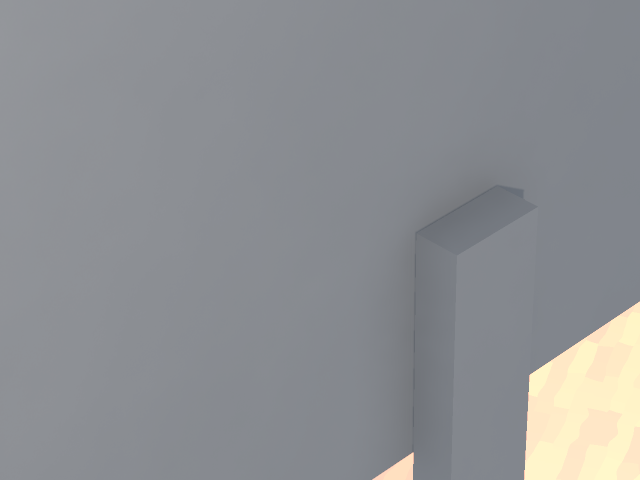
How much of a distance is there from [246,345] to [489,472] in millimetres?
191

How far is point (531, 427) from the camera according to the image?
4.318 feet

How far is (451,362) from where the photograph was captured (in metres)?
1.013

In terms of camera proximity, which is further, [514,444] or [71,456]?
[514,444]

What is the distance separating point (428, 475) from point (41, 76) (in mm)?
360

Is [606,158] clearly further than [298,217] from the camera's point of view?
Yes

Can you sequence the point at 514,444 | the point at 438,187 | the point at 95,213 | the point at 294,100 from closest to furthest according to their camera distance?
the point at 95,213
the point at 294,100
the point at 438,187
the point at 514,444

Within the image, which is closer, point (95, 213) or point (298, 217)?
point (95, 213)

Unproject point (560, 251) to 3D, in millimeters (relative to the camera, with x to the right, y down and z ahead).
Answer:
(120, 6, 1090)

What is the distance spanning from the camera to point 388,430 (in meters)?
1.045

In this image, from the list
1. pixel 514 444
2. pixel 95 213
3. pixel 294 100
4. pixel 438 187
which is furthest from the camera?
pixel 514 444

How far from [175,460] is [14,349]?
0.125 metres

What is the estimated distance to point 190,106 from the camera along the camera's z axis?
852mm

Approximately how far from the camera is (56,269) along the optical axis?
83.5 cm

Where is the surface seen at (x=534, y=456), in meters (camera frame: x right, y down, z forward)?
(0.127, 0.128, 1.294)

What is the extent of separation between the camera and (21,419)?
0.856 metres

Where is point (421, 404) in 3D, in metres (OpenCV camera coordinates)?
(0.048, 0.078, 1.044)

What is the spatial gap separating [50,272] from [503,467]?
1.086ft

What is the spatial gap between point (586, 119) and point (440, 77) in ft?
0.408

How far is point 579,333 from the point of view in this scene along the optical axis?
113.6cm

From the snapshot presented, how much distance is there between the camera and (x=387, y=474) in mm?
1283

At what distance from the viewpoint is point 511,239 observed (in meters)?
1.004

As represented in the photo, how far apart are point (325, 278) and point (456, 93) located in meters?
0.101
